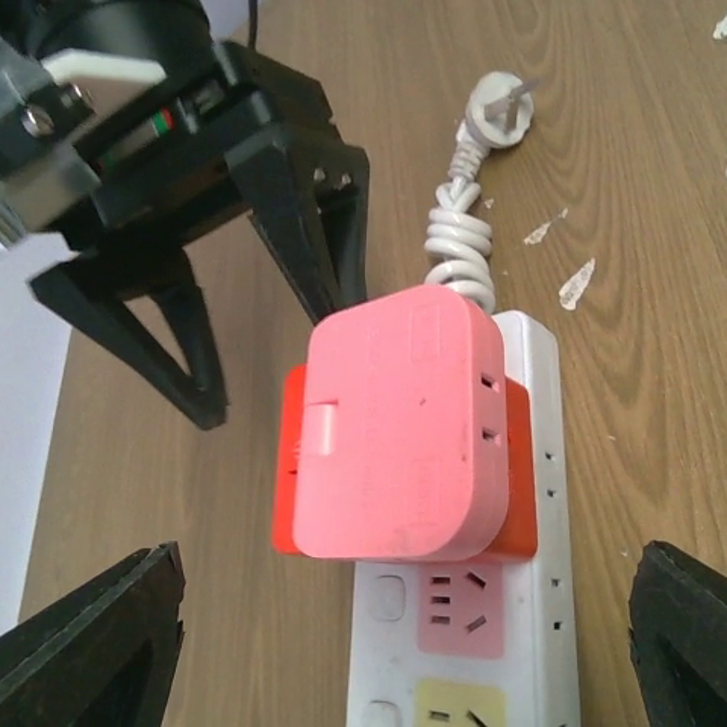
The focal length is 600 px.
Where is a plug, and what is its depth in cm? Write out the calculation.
Pixel: (500, 109)
Opposite edges: (488, 148), (511, 74)
Size in pixels = √((511 − 488)² + (148 − 74)²) = 77 px
Physical size ≈ 3.4 cm
Depth = focal length × physical size / size in pixels = 600 × 3.4 / 77 = 26.5 cm
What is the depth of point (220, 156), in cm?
16.9
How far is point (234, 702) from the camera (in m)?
0.291
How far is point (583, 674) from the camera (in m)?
0.194
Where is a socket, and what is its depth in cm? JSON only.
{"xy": [533, 673], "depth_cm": 17.4}
